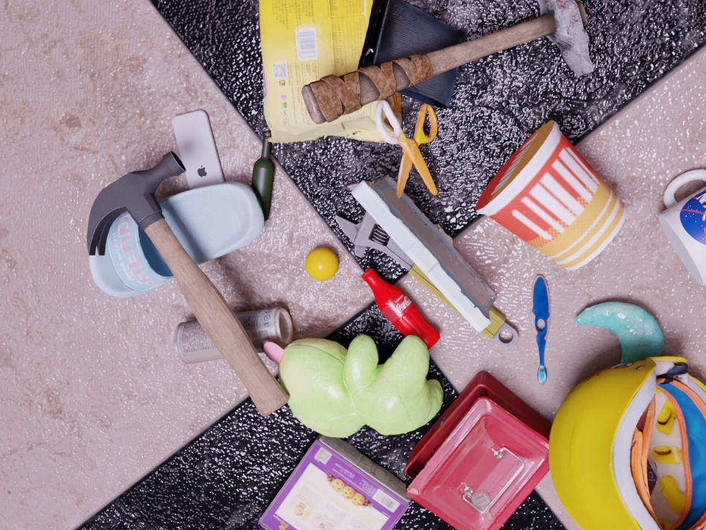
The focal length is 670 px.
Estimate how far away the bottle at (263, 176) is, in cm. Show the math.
Endpoints: (269, 132), (265, 220)
Physical size: about 10.5 cm
Size in pixels = sqrt((269 - 265)^2 + (220 - 132)^2) = 88 px
Depth = focal length * physical size / size in pixels = 670 * 10.5 / 88 = 79.9 cm
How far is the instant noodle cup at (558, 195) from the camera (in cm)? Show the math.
Endpoints: (508, 159), (607, 245)
Physical size: about 14.3 cm
Size in pixels = sqrt((607 - 508)^2 + (245 - 159)^2) = 131 px
Depth = focal length * physical size / size in pixels = 670 * 14.3 / 131 = 73.1 cm
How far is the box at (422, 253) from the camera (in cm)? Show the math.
Endpoints: (359, 182), (490, 323)
Physical size: about 21.2 cm
Size in pixels = sqrt((490 - 359)^2 + (323 - 182)^2) = 192 px
Depth = focal length * physical size / size in pixels = 670 * 21.2 / 192 = 74.0 cm
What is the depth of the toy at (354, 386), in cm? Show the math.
Endpoints: (285, 391), (439, 382)
Physical size: about 18.0 cm
Size in pixels = sqrt((439 - 285)^2 + (391 - 382)^2) = 154 px
Depth = focal length * physical size / size in pixels = 670 * 18.0 / 154 = 78.3 cm
